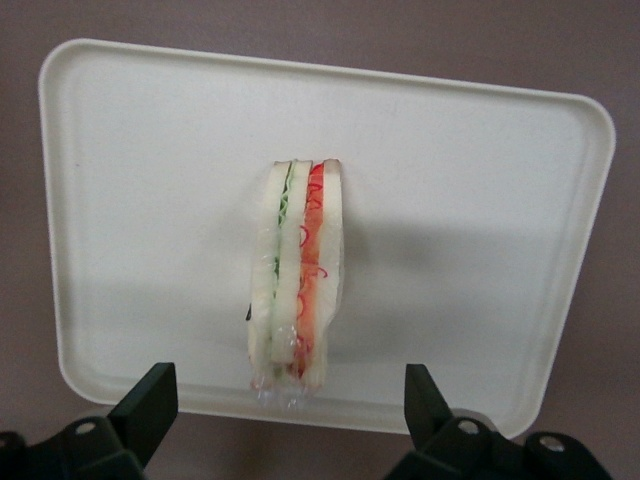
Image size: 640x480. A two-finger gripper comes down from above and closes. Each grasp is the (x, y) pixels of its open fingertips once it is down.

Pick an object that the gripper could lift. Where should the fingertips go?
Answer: [[236, 270], [359, 276]]

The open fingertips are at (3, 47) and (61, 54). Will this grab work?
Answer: No

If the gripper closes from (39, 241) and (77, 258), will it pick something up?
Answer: Yes

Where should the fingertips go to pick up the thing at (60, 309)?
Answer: [[40, 246], [76, 245]]

